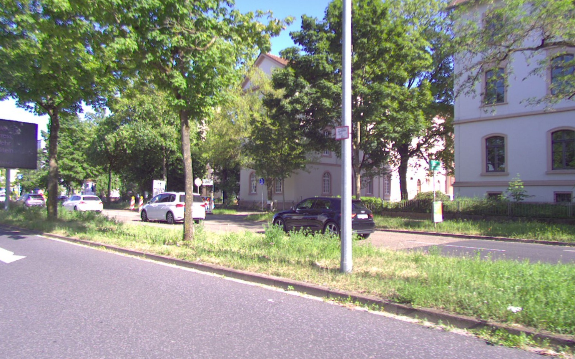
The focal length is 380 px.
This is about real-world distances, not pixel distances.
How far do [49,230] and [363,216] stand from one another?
10714mm

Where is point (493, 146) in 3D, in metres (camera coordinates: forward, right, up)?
(23.92, 12.81, 1.99)

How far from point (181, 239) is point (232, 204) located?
3052cm

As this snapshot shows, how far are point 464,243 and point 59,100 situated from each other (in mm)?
17220

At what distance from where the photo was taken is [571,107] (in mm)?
21023

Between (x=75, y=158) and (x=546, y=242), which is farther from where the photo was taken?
(x=75, y=158)

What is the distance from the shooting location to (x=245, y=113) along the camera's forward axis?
97.0 feet

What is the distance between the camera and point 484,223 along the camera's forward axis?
16564 millimetres

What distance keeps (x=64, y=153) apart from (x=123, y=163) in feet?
69.2

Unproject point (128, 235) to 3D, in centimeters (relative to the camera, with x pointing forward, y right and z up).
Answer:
(1115, -462, -159)

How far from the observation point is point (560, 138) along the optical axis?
26568mm

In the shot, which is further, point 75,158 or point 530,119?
point 75,158

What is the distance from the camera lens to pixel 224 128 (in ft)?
101

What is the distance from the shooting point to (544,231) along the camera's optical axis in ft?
45.3

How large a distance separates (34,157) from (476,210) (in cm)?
2543

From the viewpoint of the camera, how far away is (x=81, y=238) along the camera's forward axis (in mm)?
11154

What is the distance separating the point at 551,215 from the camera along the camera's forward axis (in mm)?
17844

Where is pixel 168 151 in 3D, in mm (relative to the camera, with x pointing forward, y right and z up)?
(41644, -12953, 3007)

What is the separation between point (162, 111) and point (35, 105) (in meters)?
24.1

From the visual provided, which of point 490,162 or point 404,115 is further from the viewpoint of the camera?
point 490,162

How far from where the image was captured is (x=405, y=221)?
64.6 feet

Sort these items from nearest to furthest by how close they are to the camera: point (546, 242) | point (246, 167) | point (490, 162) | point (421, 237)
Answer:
point (546, 242)
point (421, 237)
point (490, 162)
point (246, 167)

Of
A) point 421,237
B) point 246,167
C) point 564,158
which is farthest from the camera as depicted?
point 246,167
